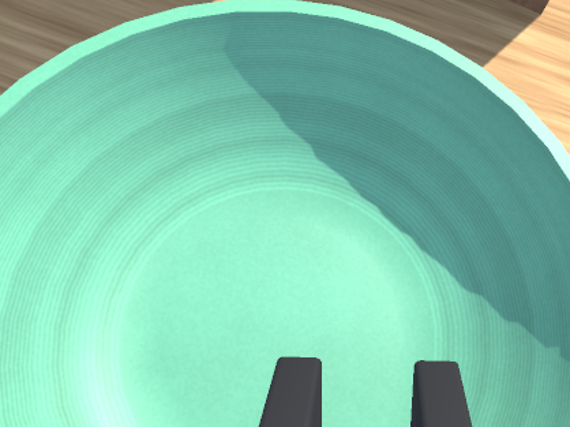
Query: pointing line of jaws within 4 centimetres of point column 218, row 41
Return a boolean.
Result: False
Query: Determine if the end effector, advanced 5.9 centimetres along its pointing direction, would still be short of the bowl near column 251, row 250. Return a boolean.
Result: False
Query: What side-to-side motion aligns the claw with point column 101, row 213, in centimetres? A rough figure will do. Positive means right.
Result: -5
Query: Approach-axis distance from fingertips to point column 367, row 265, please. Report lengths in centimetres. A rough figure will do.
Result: 3
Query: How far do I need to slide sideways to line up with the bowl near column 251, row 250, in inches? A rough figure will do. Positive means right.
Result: -1
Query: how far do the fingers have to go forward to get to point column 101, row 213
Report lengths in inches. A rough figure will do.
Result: 1
